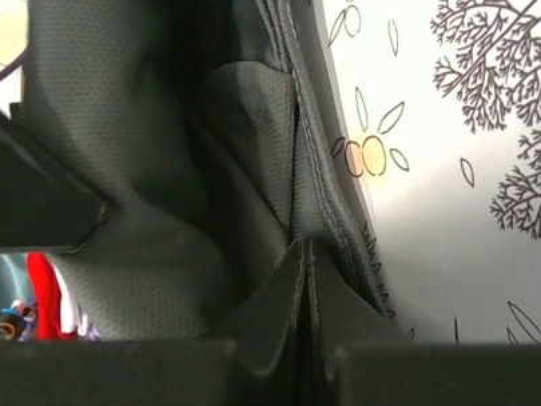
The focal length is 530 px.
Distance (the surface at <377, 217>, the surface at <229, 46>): 6.7 centimetres
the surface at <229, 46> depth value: 15.1 centimetres
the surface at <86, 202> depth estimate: 11.9 centimetres
